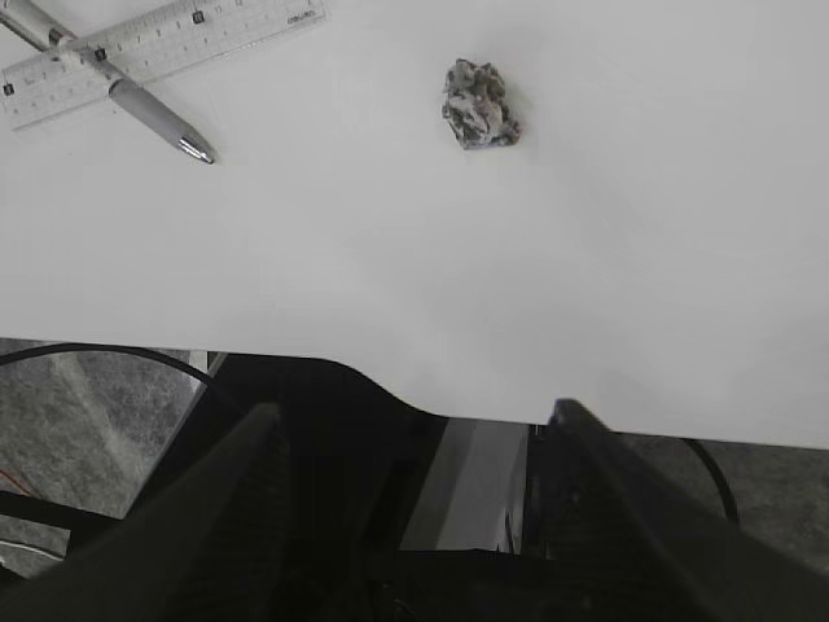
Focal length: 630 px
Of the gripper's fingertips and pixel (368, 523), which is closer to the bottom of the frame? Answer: Pixel (368, 523) is closer to the bottom edge than the gripper's fingertips.
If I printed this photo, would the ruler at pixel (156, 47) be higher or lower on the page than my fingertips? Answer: The ruler at pixel (156, 47) is higher in the photo.
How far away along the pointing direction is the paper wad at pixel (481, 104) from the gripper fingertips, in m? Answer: 0.149 metres in the pointing direction.
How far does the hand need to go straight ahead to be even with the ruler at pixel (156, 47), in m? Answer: Roughly 0.213 metres.
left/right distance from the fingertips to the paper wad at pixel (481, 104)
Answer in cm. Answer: Just about 3.0 centimetres to the right.
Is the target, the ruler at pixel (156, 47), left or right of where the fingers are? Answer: The ruler at pixel (156, 47)? left.
